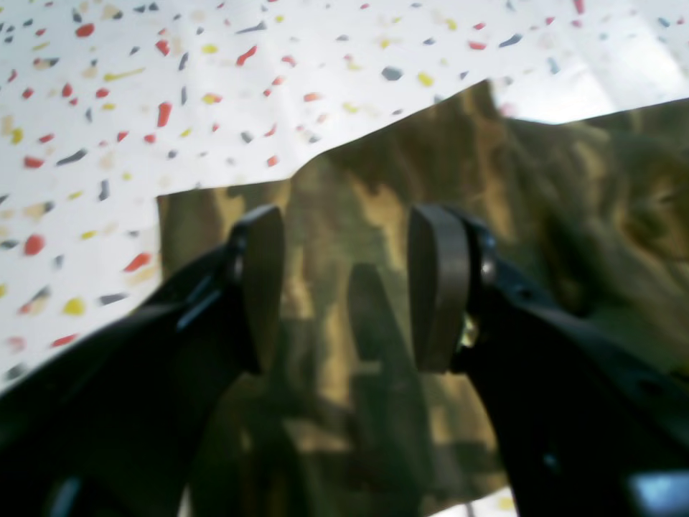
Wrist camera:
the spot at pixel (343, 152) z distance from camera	21.0 cm
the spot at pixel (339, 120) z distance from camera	24.3 cm
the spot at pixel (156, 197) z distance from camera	23.0 cm
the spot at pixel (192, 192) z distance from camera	22.5 cm
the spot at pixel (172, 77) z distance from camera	26.1 cm
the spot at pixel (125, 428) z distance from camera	6.3 cm
